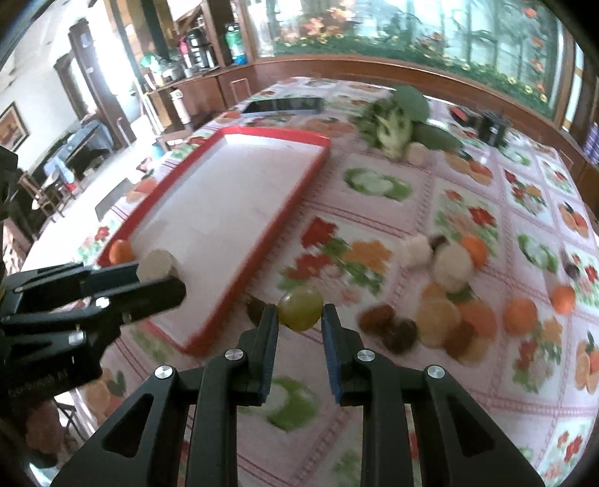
Q1. Of the two, the spot at pixel x=253, y=209 and the spot at pixel x=169, y=114, which one is farther back? Answer in a sentence.
A1. The spot at pixel x=169, y=114 is further away.

Q2. how far away is the spot at pixel x=431, y=173 from the camera in this shot
No need to be exact. Tell me briefly.
A2. About 10 inches.

Q3. Say how far the spot at pixel x=266, y=372 is from the spot at pixel x=253, y=209. No need to be exact. Tell me briefly.
A3. Looks like 8 inches.

Q4. camera to the spot at pixel x=266, y=372 longer than camera to the spot at pixel x=424, y=163?
A4. No.

Q5. The spot at pixel x=362, y=180 to the spot at pixel x=431, y=173, how far? No need to be exact. Tell me briefly.
A5. Estimated: 4 inches.

Q6. What's the distance to the spot at pixel x=183, y=68 from the camera position? No need to be exact. Tell me briefly.
A6. About 46 inches.

